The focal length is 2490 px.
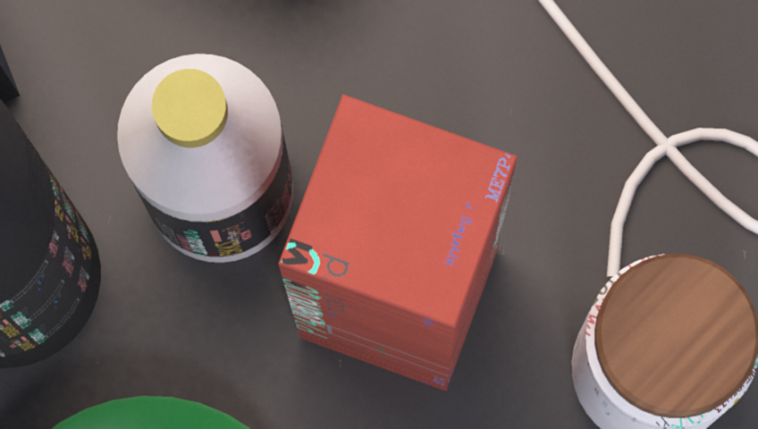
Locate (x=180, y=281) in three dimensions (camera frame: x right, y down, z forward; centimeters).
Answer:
(-9.3, 3.2, 116.7)

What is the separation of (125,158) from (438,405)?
203mm

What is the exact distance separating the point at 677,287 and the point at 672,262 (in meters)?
0.01

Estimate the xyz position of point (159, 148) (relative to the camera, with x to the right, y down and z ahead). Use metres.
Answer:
(-0.091, -0.027, 1.029)

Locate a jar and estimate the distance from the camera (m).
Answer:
(666, 346), 1.041 m

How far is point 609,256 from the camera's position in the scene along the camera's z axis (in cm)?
116.4

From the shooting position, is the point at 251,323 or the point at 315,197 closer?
the point at 315,197

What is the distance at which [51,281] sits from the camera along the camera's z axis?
1.05 meters

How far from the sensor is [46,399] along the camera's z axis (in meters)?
1.16

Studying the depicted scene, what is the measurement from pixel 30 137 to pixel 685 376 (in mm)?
342

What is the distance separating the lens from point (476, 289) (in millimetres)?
1059

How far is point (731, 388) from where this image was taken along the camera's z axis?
1037 millimetres

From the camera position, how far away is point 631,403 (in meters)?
1.05

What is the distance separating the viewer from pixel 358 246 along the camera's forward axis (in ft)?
3.15

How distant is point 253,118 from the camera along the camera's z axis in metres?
1.04

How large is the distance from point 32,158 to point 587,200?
0.31m

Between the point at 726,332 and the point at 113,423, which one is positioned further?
the point at 113,423

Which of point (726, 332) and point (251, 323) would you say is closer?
point (726, 332)
